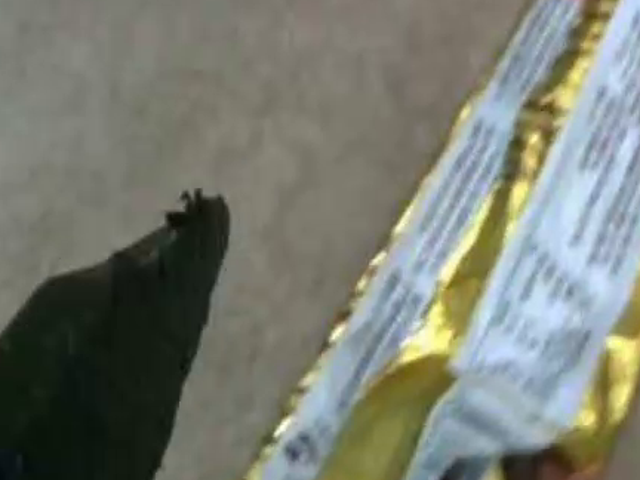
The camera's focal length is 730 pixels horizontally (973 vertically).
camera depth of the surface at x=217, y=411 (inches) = 7.4
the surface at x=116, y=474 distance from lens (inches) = 3.8
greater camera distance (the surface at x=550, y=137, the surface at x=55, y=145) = surface at x=55, y=145
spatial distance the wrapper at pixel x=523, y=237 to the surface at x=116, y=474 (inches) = 4.4
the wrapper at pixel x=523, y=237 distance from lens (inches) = 6.9
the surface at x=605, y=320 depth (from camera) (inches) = 6.6
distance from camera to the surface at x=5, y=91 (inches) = 9.1
